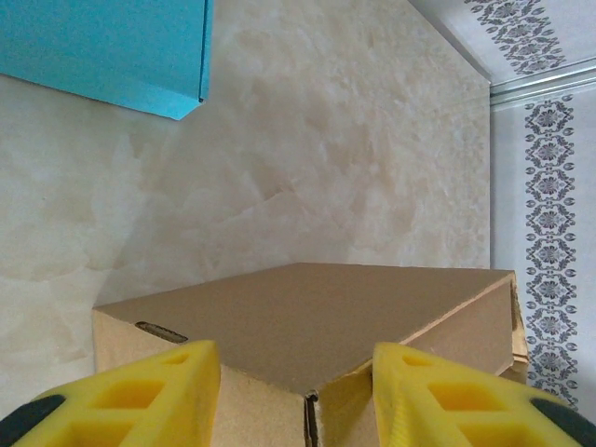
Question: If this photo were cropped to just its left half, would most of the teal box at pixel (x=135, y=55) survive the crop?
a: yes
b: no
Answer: a

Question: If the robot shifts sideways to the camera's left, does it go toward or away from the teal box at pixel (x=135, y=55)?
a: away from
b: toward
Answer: b

